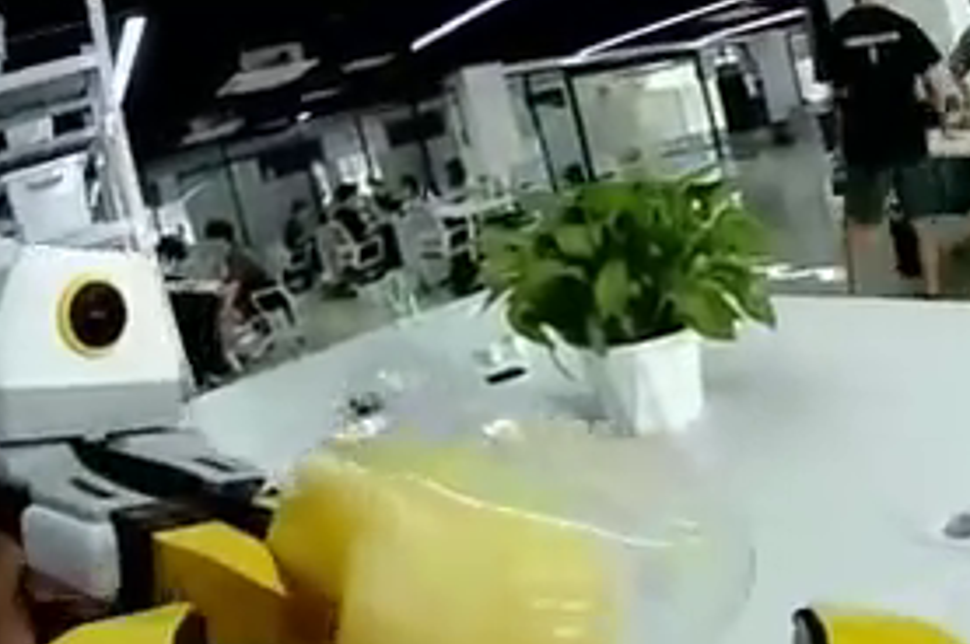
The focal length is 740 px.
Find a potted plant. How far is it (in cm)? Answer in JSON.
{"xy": [625, 271], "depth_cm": 80.0}
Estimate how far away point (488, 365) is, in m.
1.355
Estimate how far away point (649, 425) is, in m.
0.907
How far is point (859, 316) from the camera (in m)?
1.167
